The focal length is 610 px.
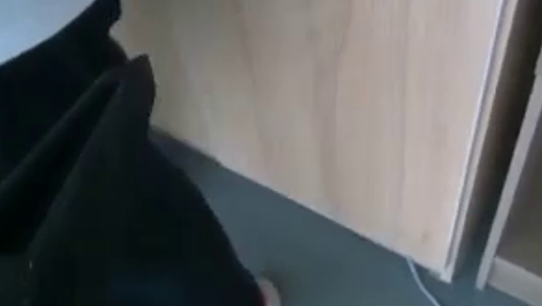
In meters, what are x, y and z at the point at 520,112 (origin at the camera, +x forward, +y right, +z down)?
(0.714, 0.303, -0.049)

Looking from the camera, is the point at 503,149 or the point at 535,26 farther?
the point at 503,149

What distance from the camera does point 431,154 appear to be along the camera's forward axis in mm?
722

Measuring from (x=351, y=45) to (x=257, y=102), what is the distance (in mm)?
224

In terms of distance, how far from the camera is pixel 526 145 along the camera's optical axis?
0.66 m

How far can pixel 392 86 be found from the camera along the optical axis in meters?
0.66

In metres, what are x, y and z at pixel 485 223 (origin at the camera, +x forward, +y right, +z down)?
(0.920, 0.329, 0.108)

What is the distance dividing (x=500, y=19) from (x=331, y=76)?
0.756ft

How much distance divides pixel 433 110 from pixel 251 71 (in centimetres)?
24.7

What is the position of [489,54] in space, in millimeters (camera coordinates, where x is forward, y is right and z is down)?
(558, 208, -93)

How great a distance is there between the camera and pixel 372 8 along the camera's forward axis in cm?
59.0

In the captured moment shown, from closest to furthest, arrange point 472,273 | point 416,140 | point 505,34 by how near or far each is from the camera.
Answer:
1. point 505,34
2. point 416,140
3. point 472,273

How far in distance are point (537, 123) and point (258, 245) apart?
0.57 metres

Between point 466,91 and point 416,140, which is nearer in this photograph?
point 466,91

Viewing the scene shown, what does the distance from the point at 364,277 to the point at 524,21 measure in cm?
58.0

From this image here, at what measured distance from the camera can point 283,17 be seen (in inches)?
26.42

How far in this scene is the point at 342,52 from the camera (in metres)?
0.67

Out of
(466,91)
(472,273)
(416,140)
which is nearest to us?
(466,91)

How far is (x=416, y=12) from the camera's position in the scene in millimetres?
565

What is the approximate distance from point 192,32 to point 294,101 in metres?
0.16

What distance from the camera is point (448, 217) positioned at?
81.0cm

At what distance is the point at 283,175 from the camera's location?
0.96 meters
